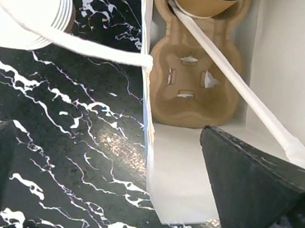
the white stick at pixel (254,101) L/R of the jaws - Right.
the brown pulp carrier at pixel (187,75) offset from the jaw tips along pointing direction - 7.5 inches.
required lateral move for the brown pulp carrier at pixel (187,75) - Right.
